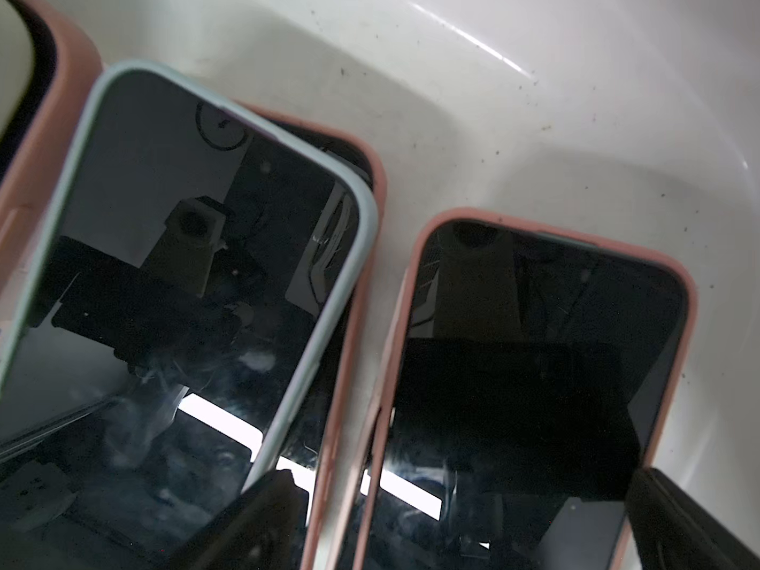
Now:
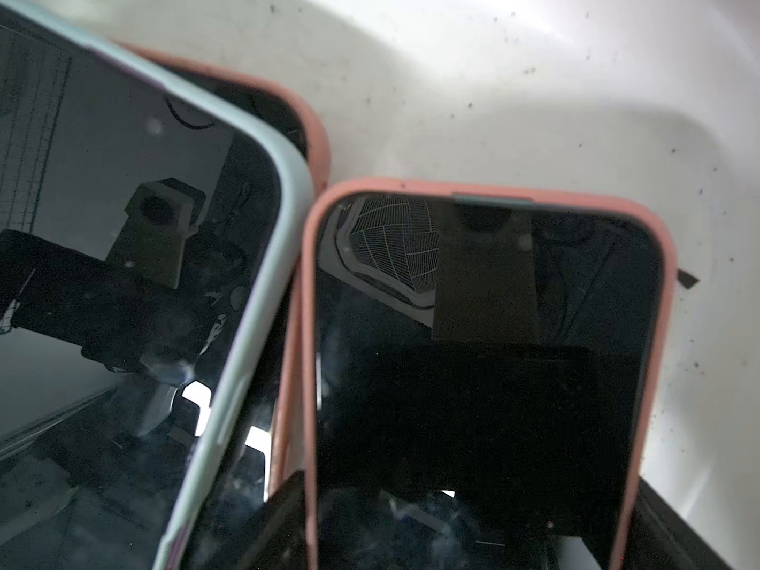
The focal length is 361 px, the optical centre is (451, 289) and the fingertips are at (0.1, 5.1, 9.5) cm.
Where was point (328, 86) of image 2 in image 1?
[383, 133]
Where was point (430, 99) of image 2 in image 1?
[465, 147]
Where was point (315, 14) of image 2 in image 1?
[376, 77]
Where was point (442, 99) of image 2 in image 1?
[474, 147]
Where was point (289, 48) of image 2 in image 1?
[353, 102]
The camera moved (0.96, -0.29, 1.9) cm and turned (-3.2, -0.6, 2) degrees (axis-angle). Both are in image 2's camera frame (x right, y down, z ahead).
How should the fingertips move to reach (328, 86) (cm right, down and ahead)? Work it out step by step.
Match in image 1: (383, 133)
Lens distortion: small
With the camera's turn undone = (383, 133) rotated by (3.2, 0.6, -2) degrees = (379, 111)
Parallax in x = 379 - 328 = 51 px
Pixels from centre = 379 - 451 = -72 px
Depth = (focal length * move right - pixels from centre * move ahead) / parallax = (361 * 0.96 - (-72) * 1.9) / 51 = (346.56 - (-136.8)) / 51 = 483.36 / 51 = 9.5 cm
Right of the camera ≈ -3.3 cm
Down from the camera ≈ -5.0 cm
From the fingertips = (right, down, depth) - fingertips = (-3.3, -5.0, 9.5) - (0.1, 5.1, 9.5) = (-3.4, -10.1, 0.0) cm
Between the fingers? no
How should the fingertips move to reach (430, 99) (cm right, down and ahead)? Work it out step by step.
Match in image 1: (465, 147)
Lens distortion: small
With the camera's turn undone = (465, 147) rotated by (3.2, 0.6, -2) degrees = (464, 123)
Parallax in x = 464 - 430 = 34 px
Pixels from centre = 464 - 451 = 13 px
Depth = (focal length * move right - pixels from centre * move ahead) / parallax = (361 * 0.96 - 13 * 1.9) / 34 = (346.56 - 24.7) / 34 = 321.86 / 34 = 9.5 cm
Right of the camera ≈ -0.6 cm
Down from the camera ≈ -4.7 cm
From the fingertips = (right, down, depth) - fingertips = (-0.6, -4.7, 9.5) - (0.1, 5.1, 9.5) = (-0.7, -9.8, 0.0) cm
Between the fingers? no
